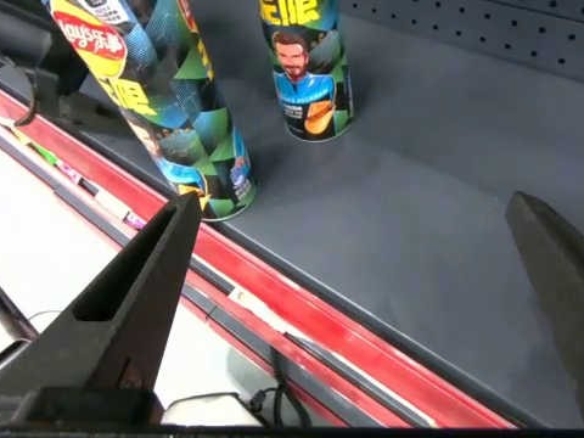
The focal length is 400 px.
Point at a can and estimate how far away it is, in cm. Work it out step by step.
Location: (313, 84)
Edges: (274, 73), (347, 61)
Apparent size = √((347 − 274)² + (73 − 61)²) = 74 px
Real size ≈ 6.0 cm
Depth = focal length × real size / apparent size = 400 × 6.0 / 74 = 32.4 cm
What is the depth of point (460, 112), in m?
0.365
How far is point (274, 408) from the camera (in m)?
1.037
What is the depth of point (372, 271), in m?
0.292
